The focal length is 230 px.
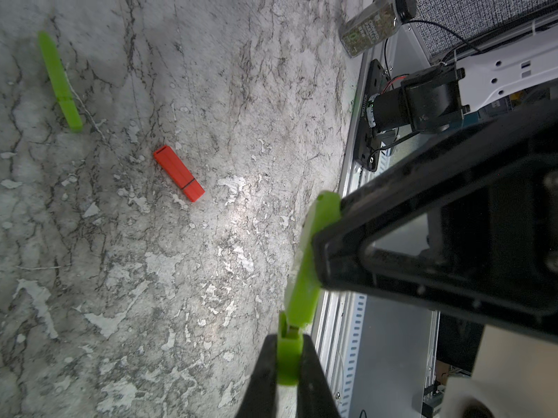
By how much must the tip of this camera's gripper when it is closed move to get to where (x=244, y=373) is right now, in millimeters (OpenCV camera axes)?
(-43, 134, 185)

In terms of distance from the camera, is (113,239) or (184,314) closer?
(113,239)

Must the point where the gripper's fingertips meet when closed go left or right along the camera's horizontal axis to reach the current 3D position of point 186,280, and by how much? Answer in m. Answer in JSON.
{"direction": "left", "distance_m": 0.095}

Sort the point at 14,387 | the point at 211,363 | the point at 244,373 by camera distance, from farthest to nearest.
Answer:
the point at 244,373 > the point at 211,363 > the point at 14,387

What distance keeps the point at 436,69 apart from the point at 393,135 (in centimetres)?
13.7

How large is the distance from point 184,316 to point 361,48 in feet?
1.483

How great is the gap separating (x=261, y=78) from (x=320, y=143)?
12.5 cm

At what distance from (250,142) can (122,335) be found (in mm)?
223

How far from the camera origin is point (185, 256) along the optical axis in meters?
0.238

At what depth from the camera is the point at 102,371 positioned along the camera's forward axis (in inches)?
7.67

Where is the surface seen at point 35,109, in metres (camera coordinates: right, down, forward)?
(-0.176, -0.067, 0.173)

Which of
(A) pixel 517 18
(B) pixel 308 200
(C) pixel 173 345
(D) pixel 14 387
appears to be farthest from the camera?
(A) pixel 517 18

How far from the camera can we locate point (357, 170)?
0.426 meters

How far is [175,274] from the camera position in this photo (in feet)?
0.759

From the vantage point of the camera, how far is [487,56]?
0.991ft

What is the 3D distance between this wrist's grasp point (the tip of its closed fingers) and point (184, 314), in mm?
179

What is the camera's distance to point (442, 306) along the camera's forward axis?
0.233ft

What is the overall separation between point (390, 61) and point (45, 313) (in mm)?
631

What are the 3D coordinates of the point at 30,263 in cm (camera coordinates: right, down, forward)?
(-17.9, 3.7, 17.0)

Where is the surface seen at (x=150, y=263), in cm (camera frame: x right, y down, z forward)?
(-11.9, 4.8, 21.8)

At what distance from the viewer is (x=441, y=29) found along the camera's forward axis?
56.4cm

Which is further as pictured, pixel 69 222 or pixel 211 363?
pixel 211 363

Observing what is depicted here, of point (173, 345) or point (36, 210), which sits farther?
point (173, 345)

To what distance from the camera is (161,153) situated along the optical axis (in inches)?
8.62

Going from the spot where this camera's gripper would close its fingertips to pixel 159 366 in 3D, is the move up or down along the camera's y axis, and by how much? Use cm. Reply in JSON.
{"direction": "down", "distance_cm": 8.9}

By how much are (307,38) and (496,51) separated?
0.244 m

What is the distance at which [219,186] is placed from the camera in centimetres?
26.1
